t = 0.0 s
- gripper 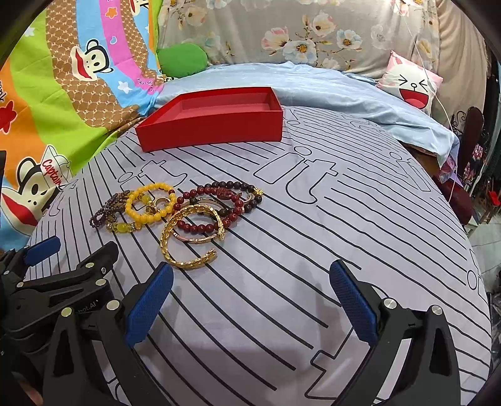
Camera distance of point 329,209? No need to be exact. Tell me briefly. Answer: The range from the camera to point 329,209 is 7 inches.
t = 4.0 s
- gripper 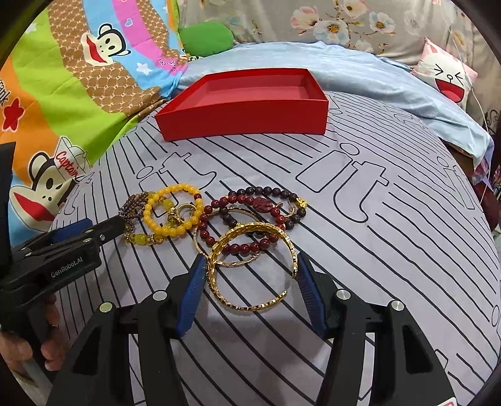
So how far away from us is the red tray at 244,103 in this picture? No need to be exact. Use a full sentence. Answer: In camera coordinates, the red tray at 244,103 has a depth of 8 inches.
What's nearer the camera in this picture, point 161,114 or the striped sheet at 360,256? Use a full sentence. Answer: In the comparison between point 161,114 and the striped sheet at 360,256, the closer to the camera is the striped sheet at 360,256.
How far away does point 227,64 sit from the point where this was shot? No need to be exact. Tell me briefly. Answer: Along the camera's viewing axis, point 227,64 is 20 inches out.
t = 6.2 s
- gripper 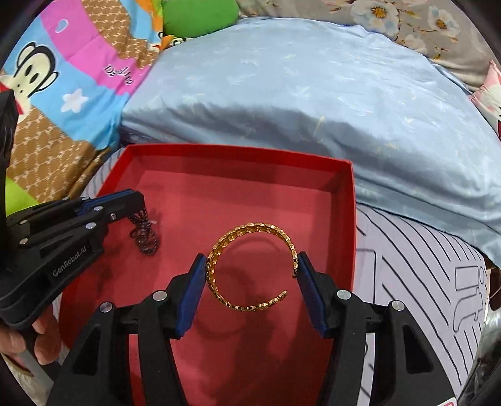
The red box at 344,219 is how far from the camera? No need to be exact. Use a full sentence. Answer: Looking through the camera, the red box at 344,219 is about 5 inches away.
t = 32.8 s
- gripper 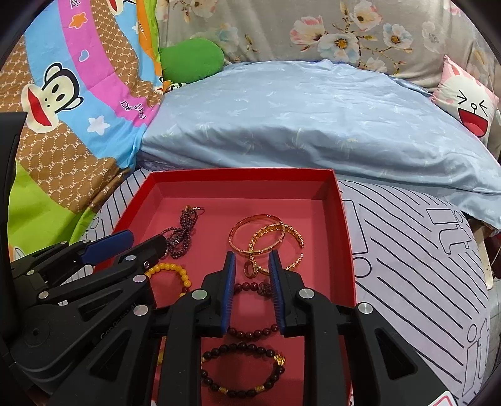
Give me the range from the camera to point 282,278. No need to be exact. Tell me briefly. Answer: Along the camera's viewing axis, point 282,278 is 3 inches out.
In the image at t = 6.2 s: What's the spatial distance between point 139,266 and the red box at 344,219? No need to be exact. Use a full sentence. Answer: The actual distance between point 139,266 and the red box at 344,219 is close to 8 inches.
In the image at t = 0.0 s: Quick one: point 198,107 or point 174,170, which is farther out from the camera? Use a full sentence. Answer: Ranking point 174,170 and point 198,107 by depth, the farther comes out as point 198,107.
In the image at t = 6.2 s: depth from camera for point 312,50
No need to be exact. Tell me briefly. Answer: Looking through the camera, point 312,50 is about 12 inches away.
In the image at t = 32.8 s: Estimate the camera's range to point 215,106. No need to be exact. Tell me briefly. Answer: The distance from the camera to point 215,106 is 16 inches.
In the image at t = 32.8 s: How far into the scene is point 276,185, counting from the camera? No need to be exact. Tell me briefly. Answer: The range from the camera to point 276,185 is 9 inches.
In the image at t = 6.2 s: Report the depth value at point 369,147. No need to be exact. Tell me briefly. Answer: Point 369,147 sits 7 inches from the camera.
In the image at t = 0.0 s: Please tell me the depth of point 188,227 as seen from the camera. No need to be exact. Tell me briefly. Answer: The camera is separated from point 188,227 by 7 inches.
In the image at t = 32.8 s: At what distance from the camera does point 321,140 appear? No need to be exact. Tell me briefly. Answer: Measured from the camera, point 321,140 is 12 inches away.
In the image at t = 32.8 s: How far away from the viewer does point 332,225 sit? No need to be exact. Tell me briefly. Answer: Point 332,225 is at a depth of 7 inches.
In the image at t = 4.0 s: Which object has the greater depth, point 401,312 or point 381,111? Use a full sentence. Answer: Depth comparison of point 401,312 and point 381,111: the farther is point 381,111.
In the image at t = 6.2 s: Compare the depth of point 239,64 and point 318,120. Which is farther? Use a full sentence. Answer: Comparing how far point 239,64 and point 318,120 are from the camera, the farther is point 239,64.
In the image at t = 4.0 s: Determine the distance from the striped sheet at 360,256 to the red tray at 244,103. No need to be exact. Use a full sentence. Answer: A straight line from the striped sheet at 360,256 to the red tray at 244,103 would be 8 inches long.
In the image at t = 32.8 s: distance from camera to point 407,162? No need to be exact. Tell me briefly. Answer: Point 407,162 has a depth from the camera of 10 inches.
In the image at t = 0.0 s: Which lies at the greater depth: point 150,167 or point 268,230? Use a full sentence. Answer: Of point 150,167 and point 268,230, the more remote from the camera is point 150,167.
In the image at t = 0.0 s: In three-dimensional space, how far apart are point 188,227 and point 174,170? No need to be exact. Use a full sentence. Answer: The real-world distance between point 188,227 and point 174,170 is approximately 4 inches.
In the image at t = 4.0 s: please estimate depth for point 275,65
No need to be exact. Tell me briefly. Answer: Looking through the camera, point 275,65 is about 17 inches away.
